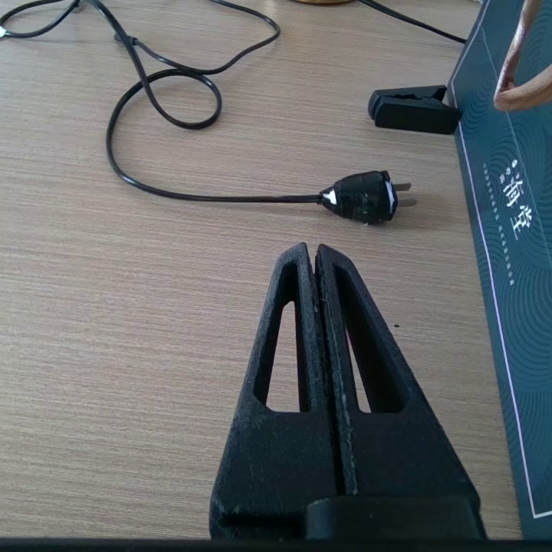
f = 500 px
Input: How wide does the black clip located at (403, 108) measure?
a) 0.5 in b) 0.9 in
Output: b
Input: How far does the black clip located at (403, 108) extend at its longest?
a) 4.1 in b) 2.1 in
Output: b
